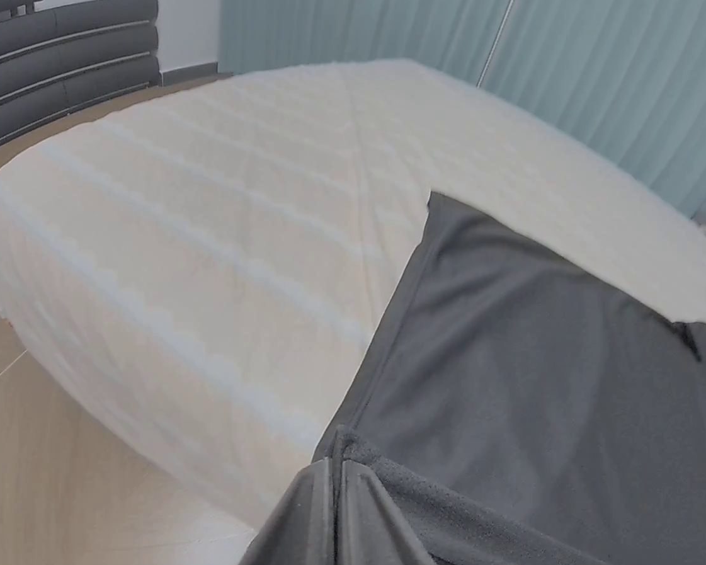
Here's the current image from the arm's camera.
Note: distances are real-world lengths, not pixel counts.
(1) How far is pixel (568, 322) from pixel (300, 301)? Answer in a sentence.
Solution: The distance of pixel (568, 322) from pixel (300, 301) is about 253 millimeters.
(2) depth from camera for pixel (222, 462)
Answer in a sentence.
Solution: In this image, the depth of pixel (222, 462) is roughly 191 millimeters.
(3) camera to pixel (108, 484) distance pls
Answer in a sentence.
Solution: Pixel (108, 484) appears at a camera distance of 398 millimeters.
